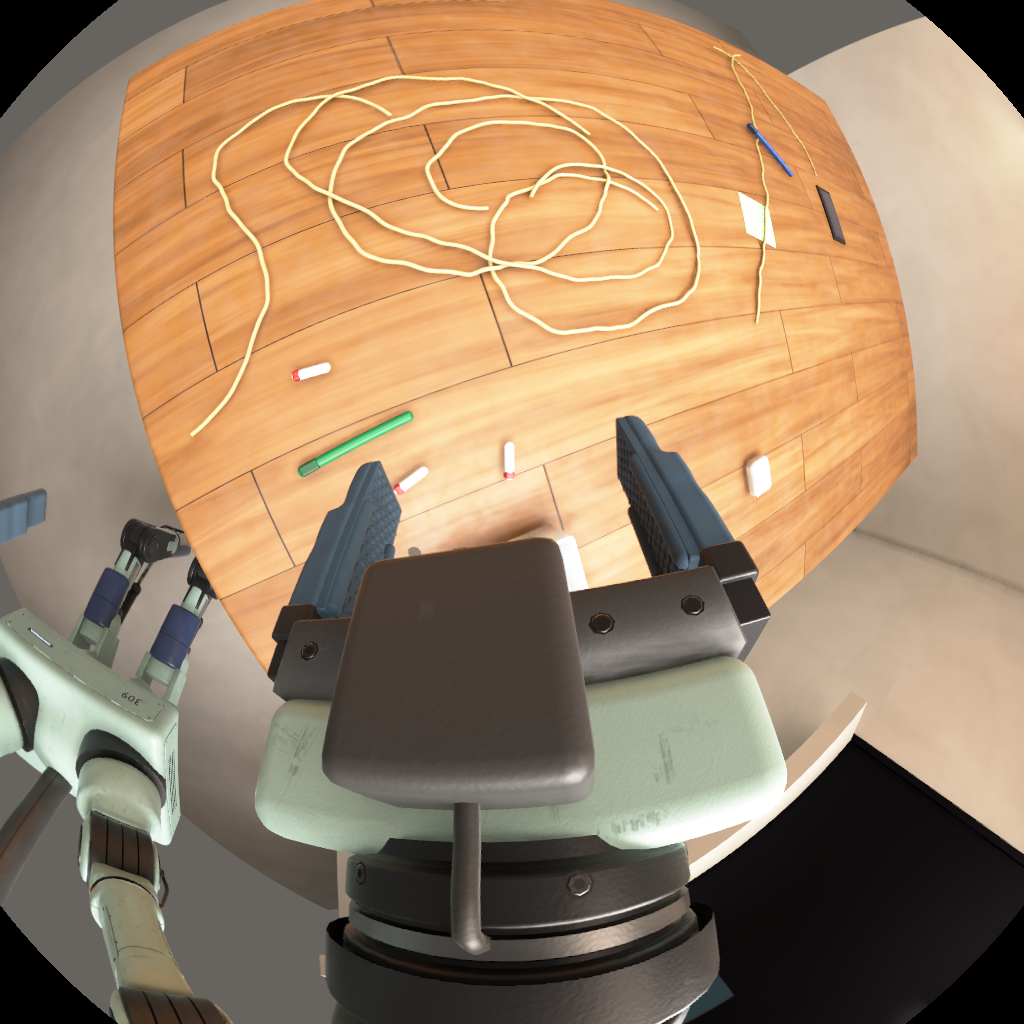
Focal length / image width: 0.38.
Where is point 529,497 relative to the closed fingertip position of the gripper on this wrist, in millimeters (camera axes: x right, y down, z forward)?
(25, 2, 303)

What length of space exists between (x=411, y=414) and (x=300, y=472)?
0.439ft

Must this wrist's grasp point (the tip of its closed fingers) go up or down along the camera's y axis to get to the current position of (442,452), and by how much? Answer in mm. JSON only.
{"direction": "up", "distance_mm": 46}

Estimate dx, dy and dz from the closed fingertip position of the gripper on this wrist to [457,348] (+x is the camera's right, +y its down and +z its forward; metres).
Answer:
(-0.055, -0.160, 0.239)

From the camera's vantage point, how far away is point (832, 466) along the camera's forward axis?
2.156 feet

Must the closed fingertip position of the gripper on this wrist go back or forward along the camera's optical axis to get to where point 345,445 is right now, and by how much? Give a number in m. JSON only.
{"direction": "forward", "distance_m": 0.219}

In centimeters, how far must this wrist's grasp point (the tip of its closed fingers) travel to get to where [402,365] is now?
28.8

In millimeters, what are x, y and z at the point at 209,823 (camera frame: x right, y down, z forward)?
(-1645, 1694, 1157)

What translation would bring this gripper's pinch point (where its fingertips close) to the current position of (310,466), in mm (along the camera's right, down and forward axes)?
(-206, -29, 211)

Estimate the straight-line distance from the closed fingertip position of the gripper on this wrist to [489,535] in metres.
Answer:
0.304

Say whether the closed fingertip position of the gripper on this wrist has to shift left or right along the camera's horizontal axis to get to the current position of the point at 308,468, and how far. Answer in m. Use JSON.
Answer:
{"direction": "left", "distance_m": 0.208}

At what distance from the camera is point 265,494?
1.209 ft

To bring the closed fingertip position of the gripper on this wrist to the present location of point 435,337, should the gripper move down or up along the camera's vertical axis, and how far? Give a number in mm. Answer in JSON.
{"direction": "up", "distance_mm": 170}

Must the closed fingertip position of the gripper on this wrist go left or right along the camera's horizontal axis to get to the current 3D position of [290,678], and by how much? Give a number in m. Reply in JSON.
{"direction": "left", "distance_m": 0.042}

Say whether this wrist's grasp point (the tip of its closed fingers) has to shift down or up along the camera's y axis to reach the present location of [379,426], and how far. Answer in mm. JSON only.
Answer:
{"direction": "up", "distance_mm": 70}

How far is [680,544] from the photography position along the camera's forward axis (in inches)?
3.59

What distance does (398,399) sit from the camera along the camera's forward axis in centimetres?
39.1

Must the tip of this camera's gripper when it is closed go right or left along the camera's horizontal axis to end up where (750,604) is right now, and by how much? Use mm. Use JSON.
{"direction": "right", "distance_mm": 57}
